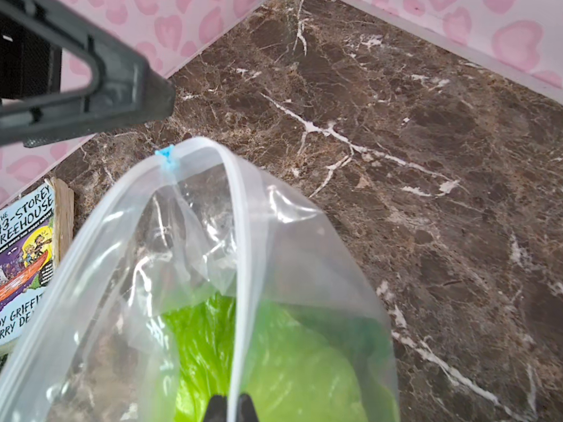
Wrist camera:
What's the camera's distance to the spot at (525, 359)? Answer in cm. 33.5 cm
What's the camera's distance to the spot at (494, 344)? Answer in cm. 34.3 cm
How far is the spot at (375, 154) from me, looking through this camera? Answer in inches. 17.7 in
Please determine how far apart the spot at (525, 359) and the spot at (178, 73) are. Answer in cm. 55.6 cm
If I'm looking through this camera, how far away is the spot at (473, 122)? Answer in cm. 45.2 cm
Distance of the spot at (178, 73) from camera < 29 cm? no
